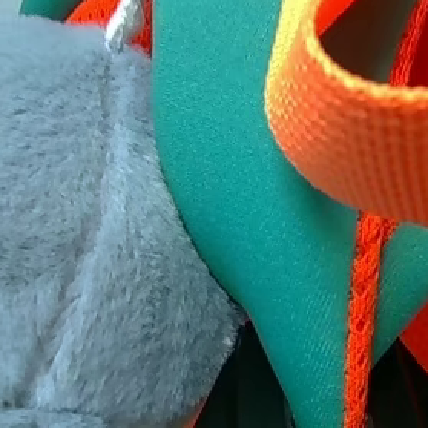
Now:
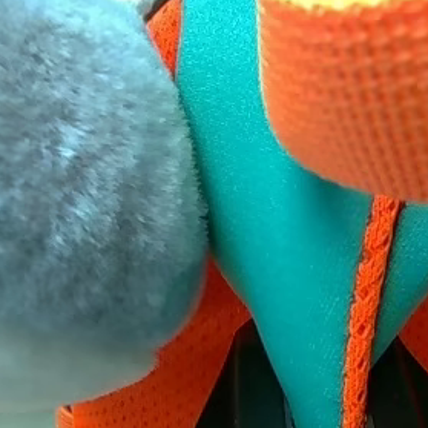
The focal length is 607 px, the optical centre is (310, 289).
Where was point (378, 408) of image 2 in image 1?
on the gripper
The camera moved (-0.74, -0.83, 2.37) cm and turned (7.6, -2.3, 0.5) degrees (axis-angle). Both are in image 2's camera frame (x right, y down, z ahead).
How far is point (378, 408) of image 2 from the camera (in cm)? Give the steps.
In image 1: it moves with the camera, so can't triangulate
Estimated depth ≈ 8.7 cm
